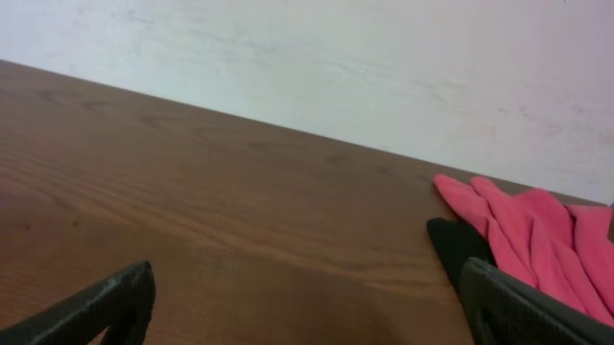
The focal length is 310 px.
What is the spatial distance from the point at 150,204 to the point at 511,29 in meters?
0.583

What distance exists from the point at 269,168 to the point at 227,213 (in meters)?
0.124

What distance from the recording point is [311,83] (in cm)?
57.0

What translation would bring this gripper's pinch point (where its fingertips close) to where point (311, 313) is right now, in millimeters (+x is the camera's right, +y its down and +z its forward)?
(7, 93, 182)

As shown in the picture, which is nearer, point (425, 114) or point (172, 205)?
point (172, 205)

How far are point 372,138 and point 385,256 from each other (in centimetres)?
29.5

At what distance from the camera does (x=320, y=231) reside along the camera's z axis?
374 mm

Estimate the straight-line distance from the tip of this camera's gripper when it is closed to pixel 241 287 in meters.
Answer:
0.213

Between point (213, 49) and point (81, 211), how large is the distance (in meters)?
0.365

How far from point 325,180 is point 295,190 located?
0.202 feet

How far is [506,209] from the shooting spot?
1.570ft

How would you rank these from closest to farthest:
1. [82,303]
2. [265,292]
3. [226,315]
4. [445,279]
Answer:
[82,303] → [226,315] → [265,292] → [445,279]

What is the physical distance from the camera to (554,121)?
1.766ft

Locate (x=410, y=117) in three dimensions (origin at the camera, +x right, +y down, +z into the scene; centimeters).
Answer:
(19.5, -9.9, 57.3)

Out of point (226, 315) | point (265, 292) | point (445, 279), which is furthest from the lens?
point (445, 279)

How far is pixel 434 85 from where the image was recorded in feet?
1.774

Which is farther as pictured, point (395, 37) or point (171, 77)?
point (171, 77)

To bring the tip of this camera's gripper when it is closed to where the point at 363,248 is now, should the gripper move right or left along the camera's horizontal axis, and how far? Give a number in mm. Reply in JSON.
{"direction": "right", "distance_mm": 69}

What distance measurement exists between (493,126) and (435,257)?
12.57 inches

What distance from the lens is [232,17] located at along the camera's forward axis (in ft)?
1.762

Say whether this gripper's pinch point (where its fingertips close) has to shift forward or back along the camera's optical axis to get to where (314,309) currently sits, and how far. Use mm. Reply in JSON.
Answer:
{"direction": "forward", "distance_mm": 187}

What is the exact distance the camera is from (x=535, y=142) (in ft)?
1.836

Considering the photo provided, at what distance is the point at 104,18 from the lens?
0.572 meters

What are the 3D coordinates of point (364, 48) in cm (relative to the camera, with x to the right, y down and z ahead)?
(10.2, -21.0, 53.0)

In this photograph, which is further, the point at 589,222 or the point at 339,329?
the point at 589,222

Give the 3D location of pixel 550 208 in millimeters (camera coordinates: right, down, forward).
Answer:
(411, 62, 515)

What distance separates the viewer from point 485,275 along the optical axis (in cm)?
8.3
